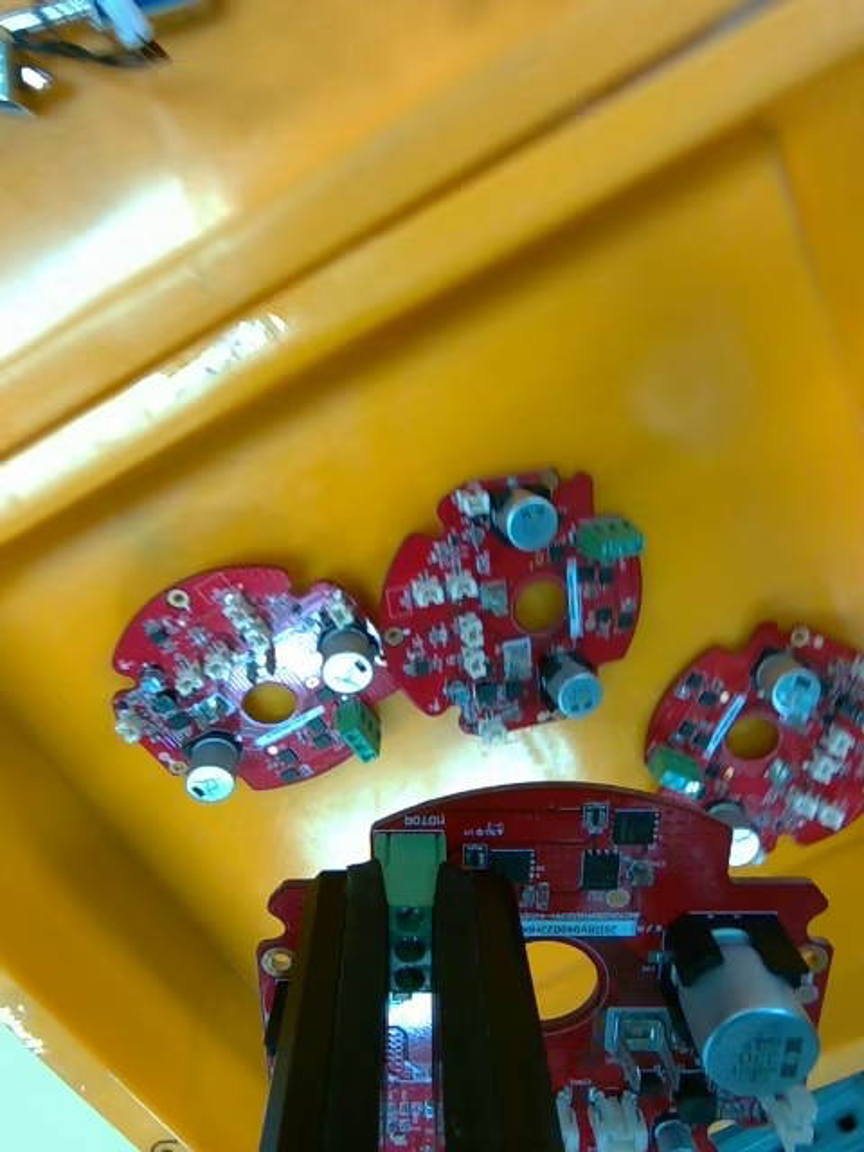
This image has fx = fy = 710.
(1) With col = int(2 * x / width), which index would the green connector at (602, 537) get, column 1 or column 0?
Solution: Column 1.
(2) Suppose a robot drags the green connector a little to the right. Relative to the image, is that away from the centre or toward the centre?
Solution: Away from the centre.
